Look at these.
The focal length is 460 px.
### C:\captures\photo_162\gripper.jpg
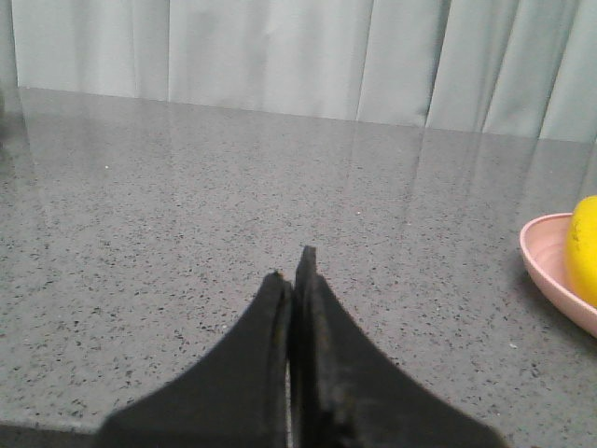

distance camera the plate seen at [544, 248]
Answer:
0.333 m
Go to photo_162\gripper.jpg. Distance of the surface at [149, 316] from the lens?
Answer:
0.252 m
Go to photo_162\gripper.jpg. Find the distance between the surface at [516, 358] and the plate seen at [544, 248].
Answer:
0.117 m
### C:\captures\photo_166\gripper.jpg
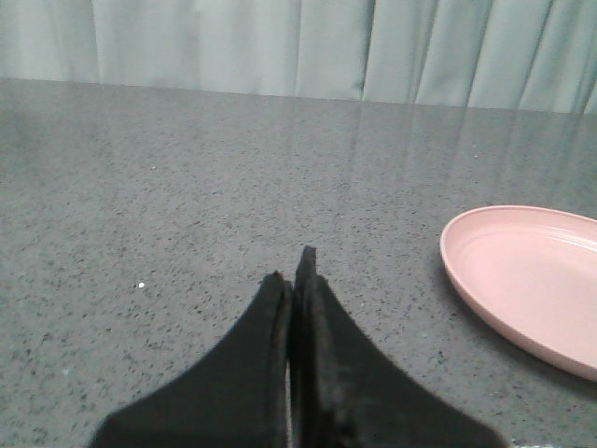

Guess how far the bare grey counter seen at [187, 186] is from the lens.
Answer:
0.460 m
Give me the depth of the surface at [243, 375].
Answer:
0.072 m
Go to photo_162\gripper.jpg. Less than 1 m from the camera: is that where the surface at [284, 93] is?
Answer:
yes
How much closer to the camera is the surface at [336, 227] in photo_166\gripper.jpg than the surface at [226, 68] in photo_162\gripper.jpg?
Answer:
0.359 m
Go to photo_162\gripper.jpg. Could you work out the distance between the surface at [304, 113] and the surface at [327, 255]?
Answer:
0.501 m
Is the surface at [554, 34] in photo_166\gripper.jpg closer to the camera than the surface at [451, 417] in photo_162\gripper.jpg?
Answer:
no
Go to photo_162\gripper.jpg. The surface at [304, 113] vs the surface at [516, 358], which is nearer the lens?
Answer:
the surface at [516, 358]
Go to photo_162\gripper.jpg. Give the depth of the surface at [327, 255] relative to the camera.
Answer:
0.333 m
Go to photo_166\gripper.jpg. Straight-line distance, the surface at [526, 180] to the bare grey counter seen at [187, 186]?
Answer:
0.390 m
